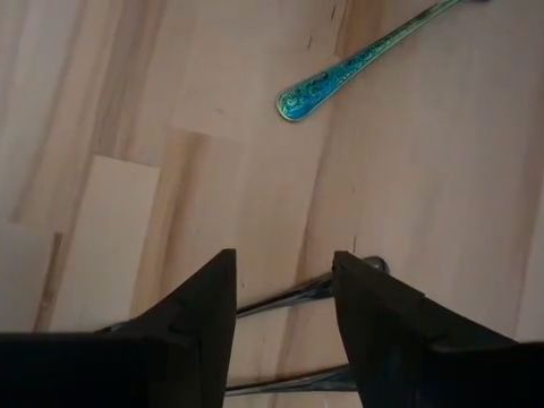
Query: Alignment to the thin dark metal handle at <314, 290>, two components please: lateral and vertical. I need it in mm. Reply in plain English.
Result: To point right at the thin dark metal handle at <314, 290>, I need to shift 22 millimetres to the right and 66 millimetres down.
